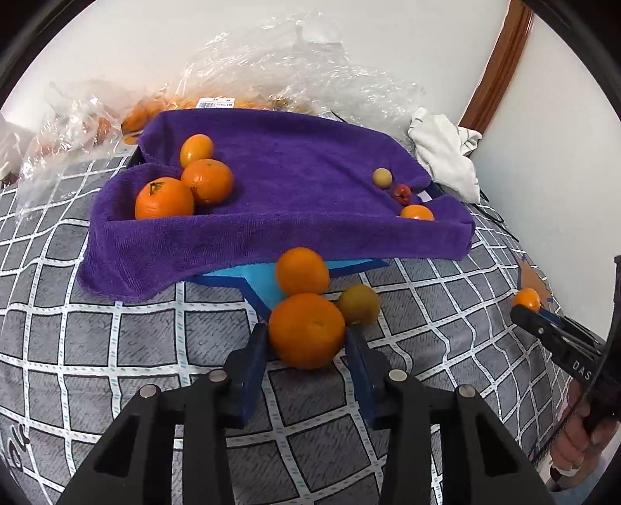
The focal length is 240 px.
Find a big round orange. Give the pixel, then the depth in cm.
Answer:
(307, 330), 10.5 cm

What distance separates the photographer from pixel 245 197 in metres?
0.186

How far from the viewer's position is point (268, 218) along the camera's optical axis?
0.133 metres

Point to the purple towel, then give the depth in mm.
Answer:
(272, 187), 204 mm

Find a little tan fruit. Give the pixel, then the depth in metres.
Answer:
(382,178), 0.248 metres

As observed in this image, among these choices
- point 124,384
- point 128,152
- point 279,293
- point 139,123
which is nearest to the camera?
point 124,384

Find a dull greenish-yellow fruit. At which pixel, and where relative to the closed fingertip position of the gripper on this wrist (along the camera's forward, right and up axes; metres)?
(358, 304), offset (0.004, 0.030, 0.015)

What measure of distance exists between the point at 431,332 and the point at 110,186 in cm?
25.5

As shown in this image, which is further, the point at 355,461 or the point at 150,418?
the point at 355,461

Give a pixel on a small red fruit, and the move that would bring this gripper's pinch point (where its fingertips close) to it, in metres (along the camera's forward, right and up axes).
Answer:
[402,193], offset (0.108, 0.106, 0.119)

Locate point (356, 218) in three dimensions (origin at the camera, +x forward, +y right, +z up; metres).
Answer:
(0.156, 0.034, 0.035)

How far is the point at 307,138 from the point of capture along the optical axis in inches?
11.09

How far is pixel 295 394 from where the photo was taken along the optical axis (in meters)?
0.112

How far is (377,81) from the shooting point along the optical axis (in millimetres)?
318

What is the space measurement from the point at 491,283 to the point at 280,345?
0.853 feet

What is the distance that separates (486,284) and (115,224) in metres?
0.337

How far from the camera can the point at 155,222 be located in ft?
0.356

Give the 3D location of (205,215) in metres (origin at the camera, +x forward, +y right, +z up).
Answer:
(0.122, -0.056, 0.030)

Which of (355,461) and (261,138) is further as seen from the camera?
(261,138)

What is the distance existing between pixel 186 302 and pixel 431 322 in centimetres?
17.3

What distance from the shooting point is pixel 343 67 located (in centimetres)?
30.7

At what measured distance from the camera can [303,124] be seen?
27.2 centimetres
